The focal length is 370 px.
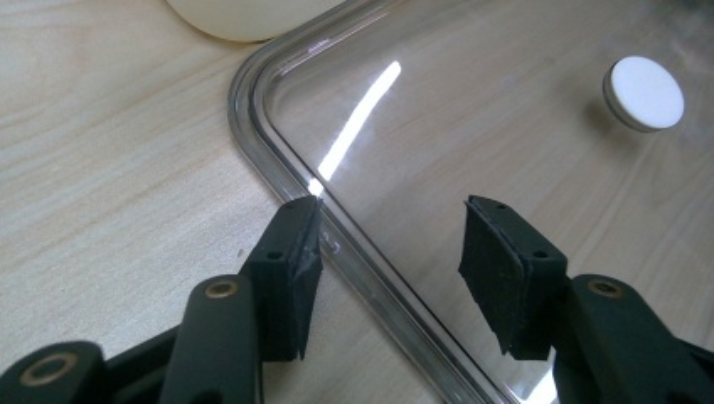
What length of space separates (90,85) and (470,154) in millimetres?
135

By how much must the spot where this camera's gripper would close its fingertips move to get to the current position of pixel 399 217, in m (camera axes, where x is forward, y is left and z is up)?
(0.013, -0.005, 0.002)

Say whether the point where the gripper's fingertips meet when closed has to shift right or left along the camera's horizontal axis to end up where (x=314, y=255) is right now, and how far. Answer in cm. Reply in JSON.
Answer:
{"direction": "left", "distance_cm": 2.0}

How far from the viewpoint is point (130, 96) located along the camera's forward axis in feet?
0.38

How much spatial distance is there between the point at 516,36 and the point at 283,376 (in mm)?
190

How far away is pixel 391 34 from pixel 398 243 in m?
0.10

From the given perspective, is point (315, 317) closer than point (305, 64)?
Yes

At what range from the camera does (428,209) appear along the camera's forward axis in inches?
5.16

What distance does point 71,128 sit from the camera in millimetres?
108

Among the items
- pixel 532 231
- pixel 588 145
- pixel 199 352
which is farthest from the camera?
pixel 588 145

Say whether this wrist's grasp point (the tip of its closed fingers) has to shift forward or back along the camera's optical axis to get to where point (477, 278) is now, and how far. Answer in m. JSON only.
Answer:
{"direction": "back", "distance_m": 0.025}

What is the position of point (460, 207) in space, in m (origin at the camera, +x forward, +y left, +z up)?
(0.135, -0.038, -0.002)

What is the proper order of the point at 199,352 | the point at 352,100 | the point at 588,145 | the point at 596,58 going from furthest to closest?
the point at 596,58
the point at 588,145
the point at 352,100
the point at 199,352

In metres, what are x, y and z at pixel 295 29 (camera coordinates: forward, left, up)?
(0.142, 0.024, 0.067)

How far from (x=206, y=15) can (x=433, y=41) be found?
0.321ft

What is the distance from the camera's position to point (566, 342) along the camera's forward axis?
6.5 cm

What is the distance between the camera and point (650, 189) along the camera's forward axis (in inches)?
6.68

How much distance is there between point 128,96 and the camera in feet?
0.38

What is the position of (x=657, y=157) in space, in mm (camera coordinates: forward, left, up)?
(181, -150, 22)

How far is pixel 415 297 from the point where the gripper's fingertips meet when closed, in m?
0.03

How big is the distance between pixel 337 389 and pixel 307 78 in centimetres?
10.7

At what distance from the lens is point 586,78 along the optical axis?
19.0cm

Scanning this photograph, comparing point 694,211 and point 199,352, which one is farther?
point 694,211

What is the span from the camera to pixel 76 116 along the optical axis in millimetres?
110

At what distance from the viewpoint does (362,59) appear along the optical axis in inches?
5.93

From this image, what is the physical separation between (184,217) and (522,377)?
4.57 inches

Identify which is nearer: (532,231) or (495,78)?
(532,231)
